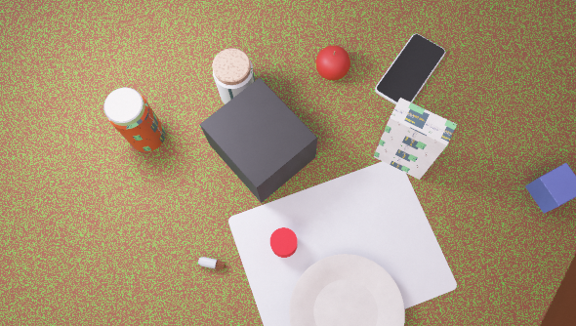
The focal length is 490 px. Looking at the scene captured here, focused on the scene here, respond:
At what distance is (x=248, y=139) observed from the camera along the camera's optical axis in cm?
78.8

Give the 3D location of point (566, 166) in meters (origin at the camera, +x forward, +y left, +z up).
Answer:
(0.803, -0.457, -0.006)

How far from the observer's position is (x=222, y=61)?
0.821 meters

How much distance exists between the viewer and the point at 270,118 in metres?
0.799

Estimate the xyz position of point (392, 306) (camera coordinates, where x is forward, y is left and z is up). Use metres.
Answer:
(0.776, -0.167, -0.230)

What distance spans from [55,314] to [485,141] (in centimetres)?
79.2

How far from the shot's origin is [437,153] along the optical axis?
735 mm

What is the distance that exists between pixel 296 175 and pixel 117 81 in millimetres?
383

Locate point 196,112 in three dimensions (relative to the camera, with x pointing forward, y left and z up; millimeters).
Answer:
(910, 168, 92)

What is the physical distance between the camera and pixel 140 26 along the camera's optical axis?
3.187ft

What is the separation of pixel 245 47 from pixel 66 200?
428 millimetres

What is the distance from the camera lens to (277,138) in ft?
2.584

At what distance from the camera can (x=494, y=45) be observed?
0.940 meters

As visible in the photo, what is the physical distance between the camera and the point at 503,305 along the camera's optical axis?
0.787 metres

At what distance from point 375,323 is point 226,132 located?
0.389m

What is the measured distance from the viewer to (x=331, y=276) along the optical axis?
80.1 cm

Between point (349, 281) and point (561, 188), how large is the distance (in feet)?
1.233
